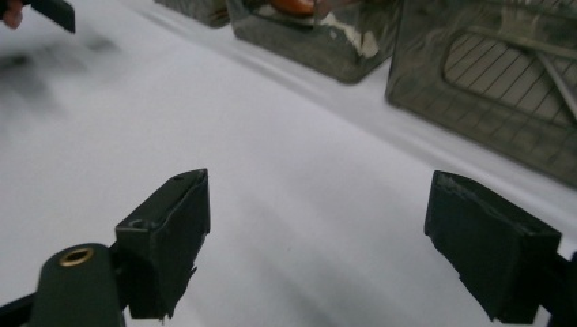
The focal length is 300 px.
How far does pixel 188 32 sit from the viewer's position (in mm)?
317

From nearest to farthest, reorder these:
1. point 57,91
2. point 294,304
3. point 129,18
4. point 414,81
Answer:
point 294,304 → point 414,81 → point 57,91 → point 129,18

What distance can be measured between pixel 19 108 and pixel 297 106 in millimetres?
243

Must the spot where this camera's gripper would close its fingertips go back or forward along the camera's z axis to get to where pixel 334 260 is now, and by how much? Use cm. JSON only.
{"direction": "forward", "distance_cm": 2.3}

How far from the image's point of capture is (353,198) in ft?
0.52

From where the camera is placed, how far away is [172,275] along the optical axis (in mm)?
69

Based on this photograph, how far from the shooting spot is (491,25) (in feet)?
0.43

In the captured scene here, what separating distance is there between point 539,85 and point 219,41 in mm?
266

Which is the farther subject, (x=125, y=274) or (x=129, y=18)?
(x=129, y=18)

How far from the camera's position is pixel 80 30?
35.5 cm

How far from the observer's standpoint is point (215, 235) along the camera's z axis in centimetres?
15.2

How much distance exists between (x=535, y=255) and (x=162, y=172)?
0.593ft

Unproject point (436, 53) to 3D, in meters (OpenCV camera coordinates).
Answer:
(0.079, -0.058, 0.157)

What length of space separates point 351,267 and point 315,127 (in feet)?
0.32

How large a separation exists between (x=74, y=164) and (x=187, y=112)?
8.3cm

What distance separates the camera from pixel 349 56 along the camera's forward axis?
0.681 feet

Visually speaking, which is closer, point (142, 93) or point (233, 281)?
point (233, 281)

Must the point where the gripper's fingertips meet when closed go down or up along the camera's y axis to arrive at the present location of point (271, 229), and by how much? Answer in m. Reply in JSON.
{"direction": "down", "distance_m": 0.027}

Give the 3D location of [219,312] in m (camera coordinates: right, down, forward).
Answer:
(-0.030, 0.064, 0.127)

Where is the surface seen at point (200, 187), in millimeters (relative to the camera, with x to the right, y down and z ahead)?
(-25, 7, 85)

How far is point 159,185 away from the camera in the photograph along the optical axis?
0.18m

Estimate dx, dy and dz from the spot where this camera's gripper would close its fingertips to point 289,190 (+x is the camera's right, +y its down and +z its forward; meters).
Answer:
(-0.008, 0.008, 0.053)

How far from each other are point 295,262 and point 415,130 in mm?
112

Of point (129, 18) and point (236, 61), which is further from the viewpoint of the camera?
point (129, 18)

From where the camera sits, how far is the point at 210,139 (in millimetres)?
200

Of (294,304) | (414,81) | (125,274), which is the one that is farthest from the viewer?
(414,81)

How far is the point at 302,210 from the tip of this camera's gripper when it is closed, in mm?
47
